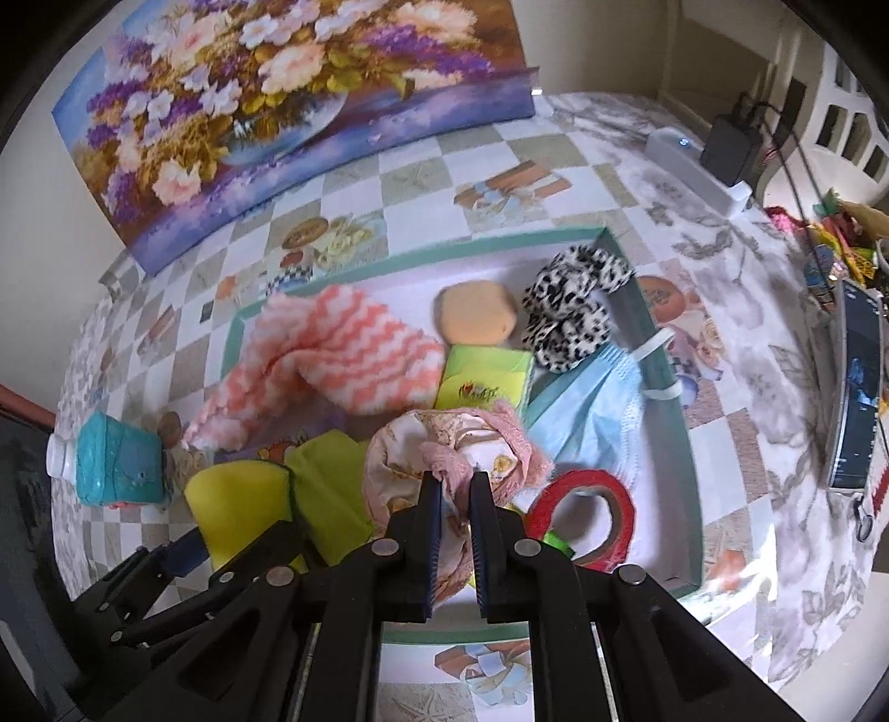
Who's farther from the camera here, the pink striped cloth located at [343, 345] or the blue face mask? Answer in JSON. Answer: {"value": "pink striped cloth"}
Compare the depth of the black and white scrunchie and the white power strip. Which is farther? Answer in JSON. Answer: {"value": "white power strip"}
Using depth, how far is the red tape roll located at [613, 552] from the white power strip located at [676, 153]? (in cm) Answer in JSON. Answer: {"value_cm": 35.0}
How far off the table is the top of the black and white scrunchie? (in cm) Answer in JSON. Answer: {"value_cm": 5.3}
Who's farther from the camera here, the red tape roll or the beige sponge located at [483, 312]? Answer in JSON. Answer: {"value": "beige sponge"}
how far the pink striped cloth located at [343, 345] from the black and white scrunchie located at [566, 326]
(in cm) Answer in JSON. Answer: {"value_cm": 12.9}
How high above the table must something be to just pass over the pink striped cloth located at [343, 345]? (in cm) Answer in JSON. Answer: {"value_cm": 6.0}
